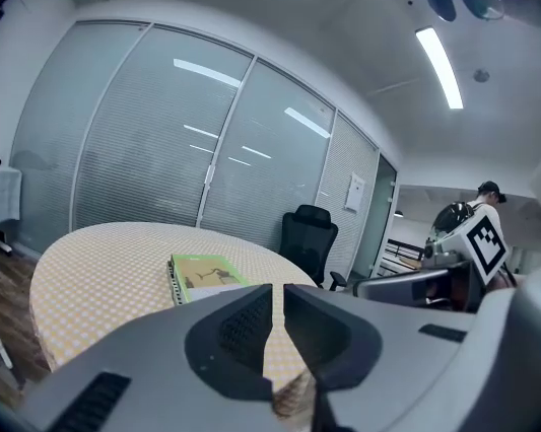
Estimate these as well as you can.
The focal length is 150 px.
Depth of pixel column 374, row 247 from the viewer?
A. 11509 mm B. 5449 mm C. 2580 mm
C
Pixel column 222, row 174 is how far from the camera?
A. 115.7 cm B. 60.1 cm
A
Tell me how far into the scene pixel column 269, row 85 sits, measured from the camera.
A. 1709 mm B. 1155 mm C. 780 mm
B
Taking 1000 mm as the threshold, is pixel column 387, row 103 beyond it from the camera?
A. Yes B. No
A
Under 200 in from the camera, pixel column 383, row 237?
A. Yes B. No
A
